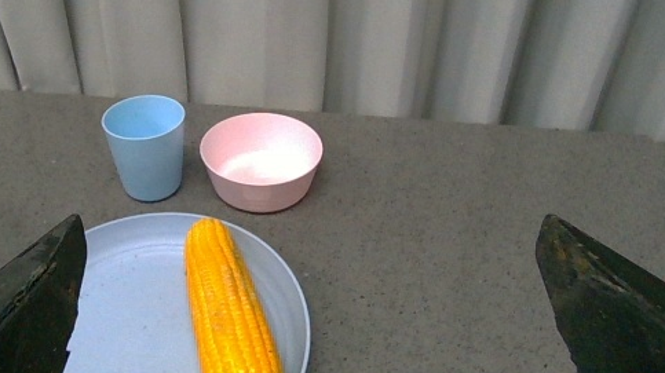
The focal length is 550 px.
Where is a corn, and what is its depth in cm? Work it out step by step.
Location: (231, 333)
Endpoints: (194, 328), (262, 307)
Size in pixels = √((262 − 194)² + (328 − 307)²) = 71 px
Physical size ≈ 4.8 cm
Distance from the camera = focal length × physical size ÷ size in pixels = 550 × 4.8 ÷ 71 = 37.2 cm
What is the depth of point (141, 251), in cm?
46.9
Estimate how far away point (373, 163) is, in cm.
59.1
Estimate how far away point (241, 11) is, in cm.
62.9
